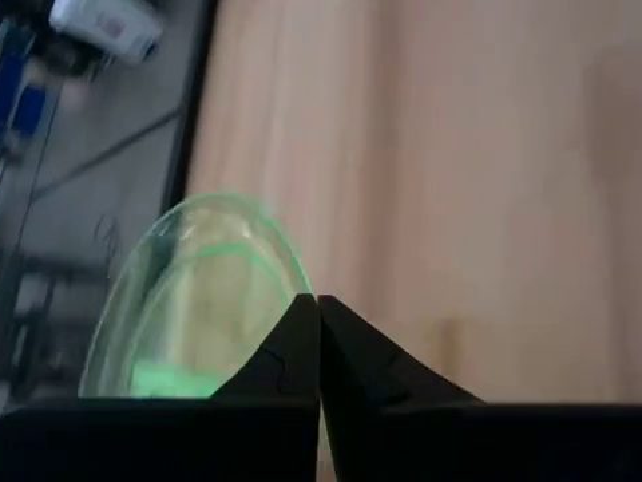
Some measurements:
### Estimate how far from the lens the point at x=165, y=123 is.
272 cm

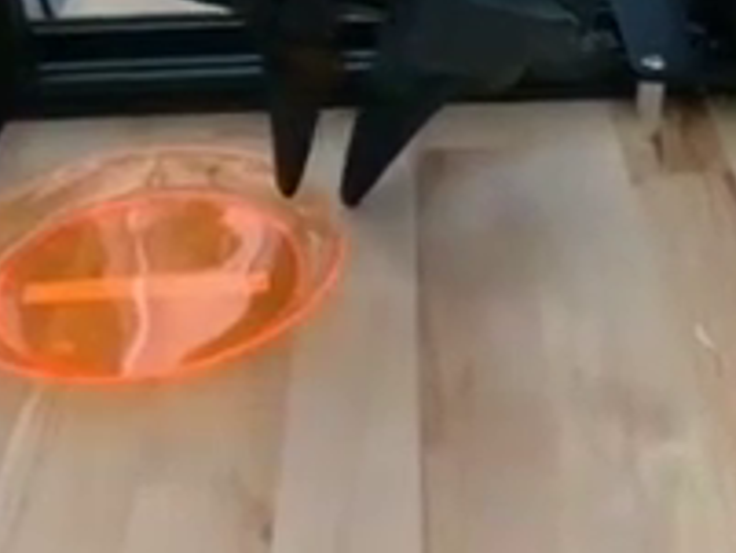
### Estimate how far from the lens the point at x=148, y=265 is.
47 cm

